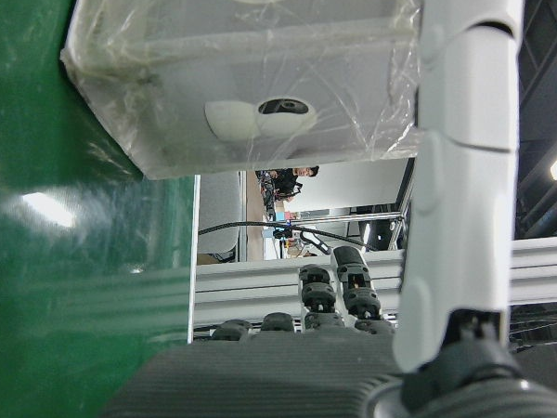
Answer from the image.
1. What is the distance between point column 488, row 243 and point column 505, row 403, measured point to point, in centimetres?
Approximately 2 cm.
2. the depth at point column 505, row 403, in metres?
Maybe 0.06 m.
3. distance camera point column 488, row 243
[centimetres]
The depth is 7 cm.
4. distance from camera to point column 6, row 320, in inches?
4 in from the camera.
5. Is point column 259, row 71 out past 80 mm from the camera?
yes
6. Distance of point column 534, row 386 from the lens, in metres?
Somewhere near 0.06 m.
